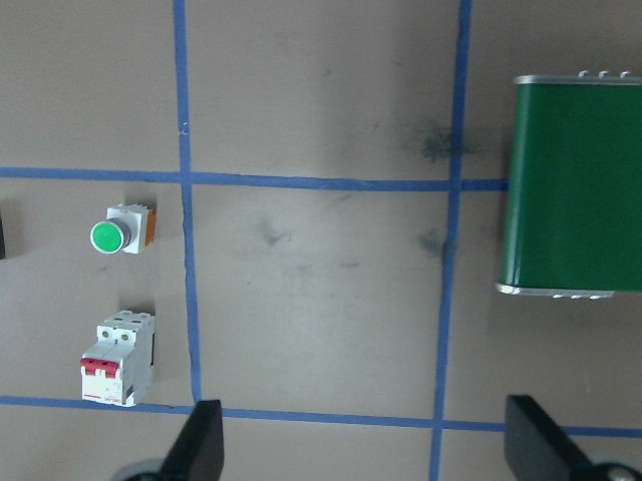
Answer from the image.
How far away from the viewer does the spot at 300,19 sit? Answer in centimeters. 39.2 centimeters
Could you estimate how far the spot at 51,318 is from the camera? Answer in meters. 0.462 meters
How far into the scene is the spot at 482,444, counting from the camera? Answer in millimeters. 464 millimeters
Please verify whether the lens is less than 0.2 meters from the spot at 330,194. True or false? False
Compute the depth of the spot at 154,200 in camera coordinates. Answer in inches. 17.0 inches
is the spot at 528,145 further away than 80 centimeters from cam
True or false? False
